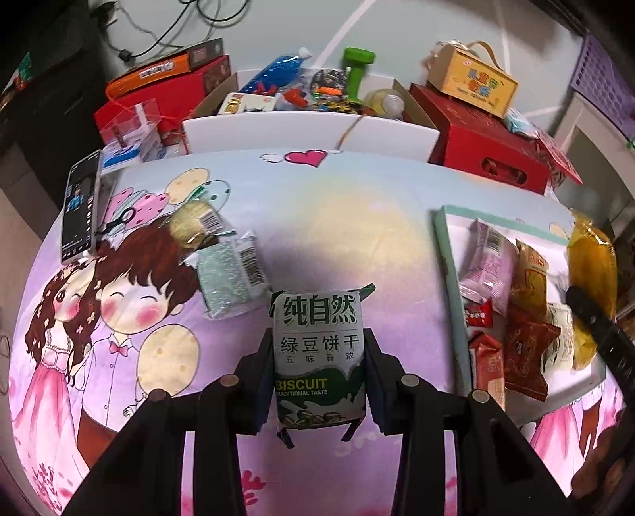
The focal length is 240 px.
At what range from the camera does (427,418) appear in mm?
57

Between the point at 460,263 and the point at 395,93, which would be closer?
the point at 460,263

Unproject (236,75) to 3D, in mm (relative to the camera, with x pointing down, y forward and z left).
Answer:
(-507, 446, 204)

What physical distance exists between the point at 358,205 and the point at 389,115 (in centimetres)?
25.1

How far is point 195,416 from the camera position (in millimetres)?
63

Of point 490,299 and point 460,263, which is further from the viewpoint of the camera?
point 460,263

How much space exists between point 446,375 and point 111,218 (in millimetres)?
427

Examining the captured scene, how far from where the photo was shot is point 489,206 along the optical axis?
283 mm

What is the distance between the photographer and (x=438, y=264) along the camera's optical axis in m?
0.227

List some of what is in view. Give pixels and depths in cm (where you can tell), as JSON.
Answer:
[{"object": "yellow packet", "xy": [591, 278]}, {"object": "phone", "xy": [79, 206]}, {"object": "pale green packet", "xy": [230, 274], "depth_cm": 18.2}, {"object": "tray", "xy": [447, 254], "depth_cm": 21.2}, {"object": "yellow carry box", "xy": [472, 79]}]

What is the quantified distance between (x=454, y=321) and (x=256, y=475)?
0.678 feet

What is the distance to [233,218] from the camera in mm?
239

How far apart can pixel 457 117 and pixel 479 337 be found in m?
0.435

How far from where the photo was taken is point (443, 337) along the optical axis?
190 millimetres

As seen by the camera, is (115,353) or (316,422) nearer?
(316,422)

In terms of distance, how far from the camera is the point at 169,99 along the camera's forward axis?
0.327 m

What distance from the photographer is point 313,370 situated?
0.097m

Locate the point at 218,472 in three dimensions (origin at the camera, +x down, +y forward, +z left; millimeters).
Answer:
(48, 40, 24)
